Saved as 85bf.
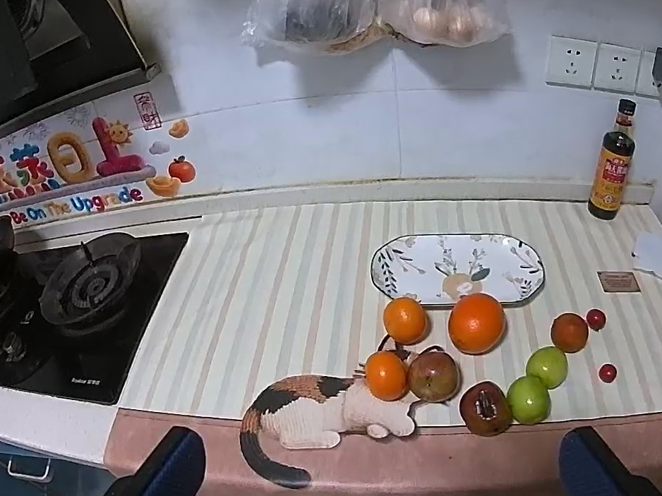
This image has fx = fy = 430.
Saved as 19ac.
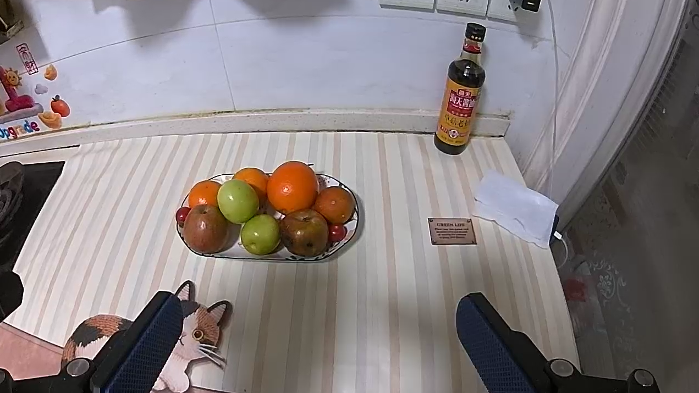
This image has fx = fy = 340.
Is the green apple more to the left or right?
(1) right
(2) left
(2)
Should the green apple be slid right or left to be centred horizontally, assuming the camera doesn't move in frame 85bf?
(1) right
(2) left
(2)
